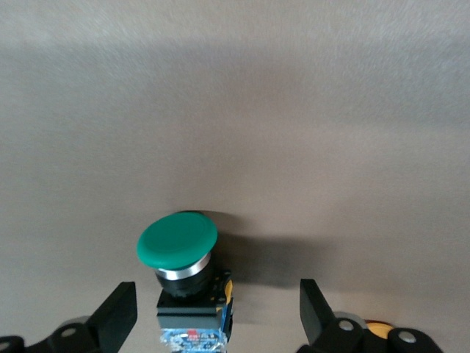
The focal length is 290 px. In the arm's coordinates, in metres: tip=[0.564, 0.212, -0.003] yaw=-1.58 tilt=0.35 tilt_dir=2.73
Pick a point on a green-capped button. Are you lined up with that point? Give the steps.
Green-capped button: at (178, 243)
Where the gripper would land: (219, 287)
Offset right in the picture ≈ -0.014 m
Offset up in the picture ≈ 0.042 m
Picture right, in the arm's axes = (cos(yaw), sin(yaw)) = (cos(-1.58), sin(-1.58)) = (-0.009, -1.000)
Picture up, in the arm's axes = (-sin(yaw), cos(yaw)) = (1.000, -0.009)
Move = offset right * picture right + offset up * picture up = -0.014 * (-0.009, -1.000) + 0.042 * (1.000, -0.009) = (0.042, 0.014) m
New position = tip + move = (0.564, 0.212) + (0.042, 0.014) = (0.606, 0.226) m
Distance to move = sqrt(0.042^2 + 0.014^2) = 0.044 m
Lined up (within 0.02 m)? 0.044 >= 0.02, so no
